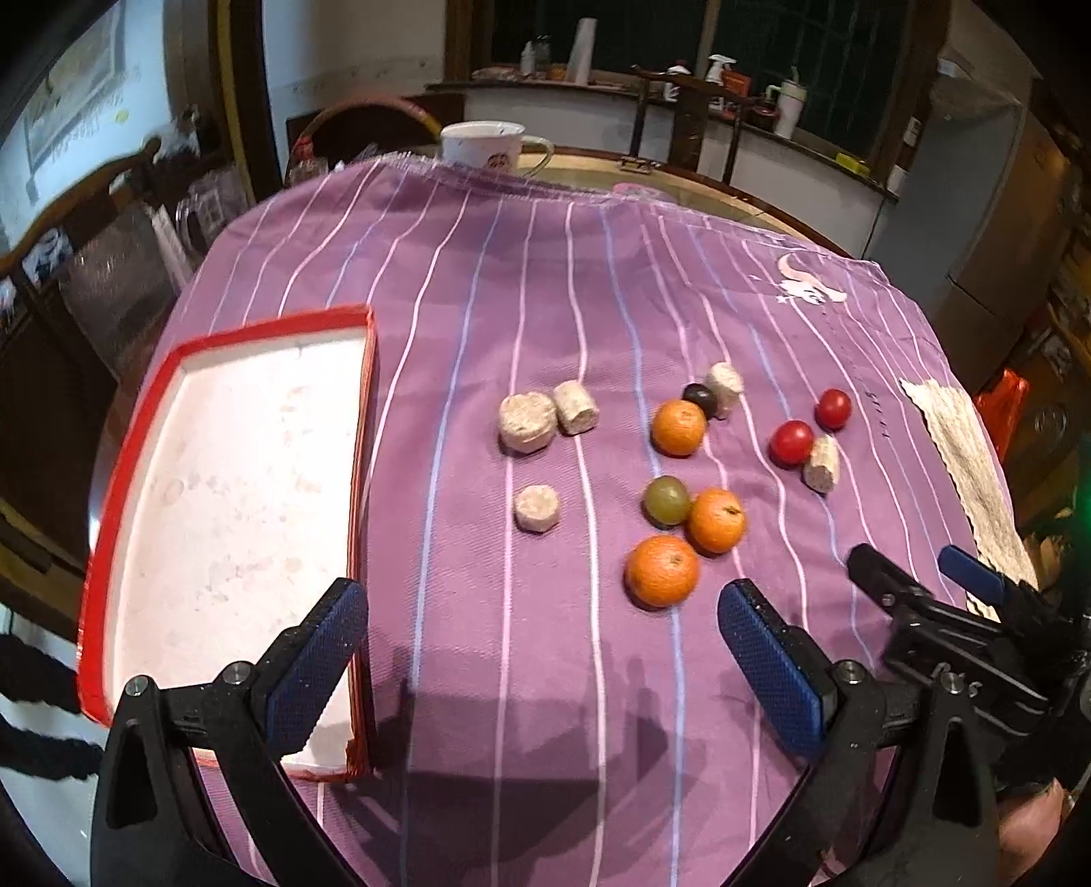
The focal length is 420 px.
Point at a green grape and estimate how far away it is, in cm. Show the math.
Pixel: (667, 501)
Edge pixels: (648, 484), (685, 521)
Size in the image = √((685 - 648)² + (521 - 484)²) = 52 px
Real size ≈ 2.9 cm
Distance = focal length · real size / size in the image = 420 · 2.9 / 52 = 23.4 cm
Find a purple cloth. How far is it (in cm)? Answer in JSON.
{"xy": [478, 683], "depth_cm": 17.5}
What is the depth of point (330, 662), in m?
0.084
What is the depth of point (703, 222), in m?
0.489
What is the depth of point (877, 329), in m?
0.414
